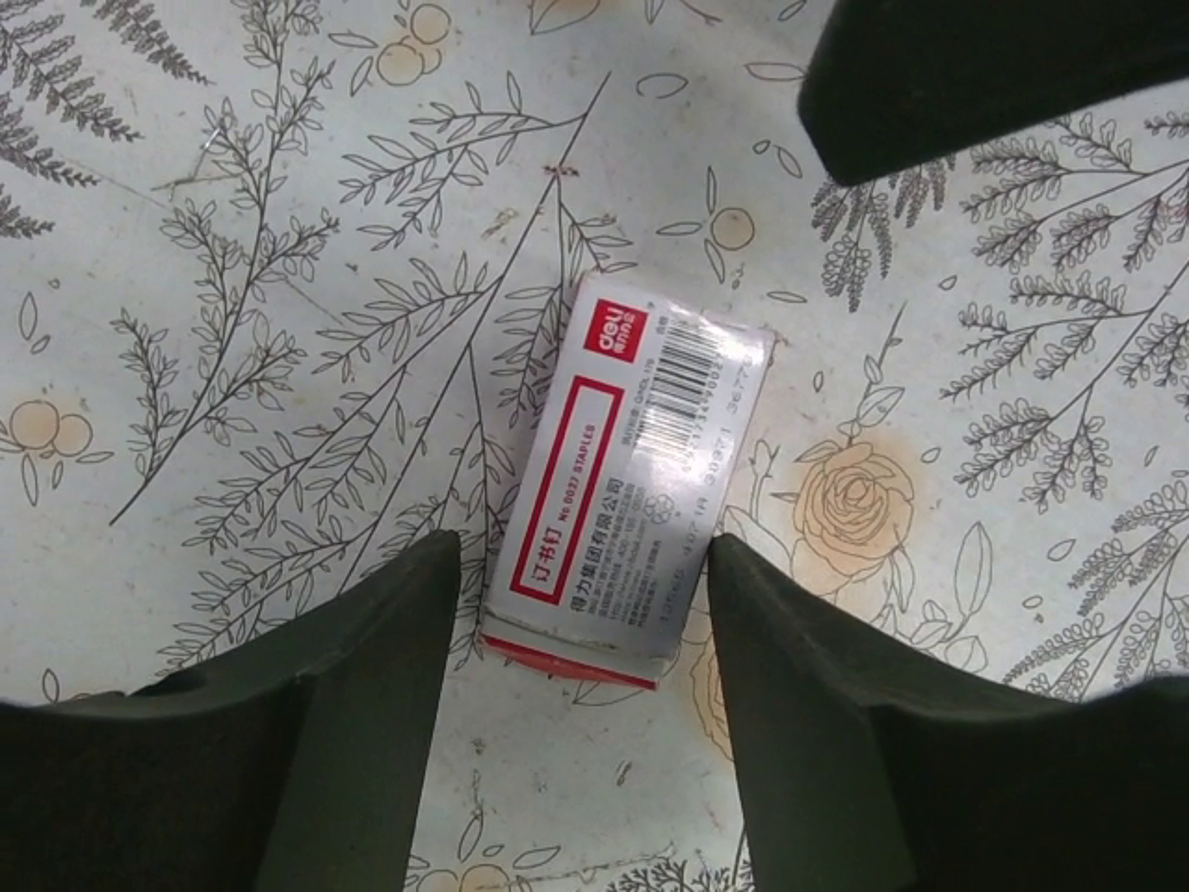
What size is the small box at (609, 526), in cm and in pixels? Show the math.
True size ~ 7.5 cm
Edges: (563, 673), (680, 304)
Size in pixels = sqrt((680 - 563)**2 + (673 - 304)**2) = 387 px
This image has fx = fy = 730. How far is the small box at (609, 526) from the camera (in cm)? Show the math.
Depth = focal length * true size / size in pixels = 730 * 7.5 / 387 = 14.1 cm
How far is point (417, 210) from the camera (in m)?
0.15
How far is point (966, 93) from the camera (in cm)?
6.9
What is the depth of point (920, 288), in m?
0.15
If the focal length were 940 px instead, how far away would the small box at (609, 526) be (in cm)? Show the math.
Depth = focal length * true size / size in pixels = 940 * 7.5 / 387 = 18.2 cm
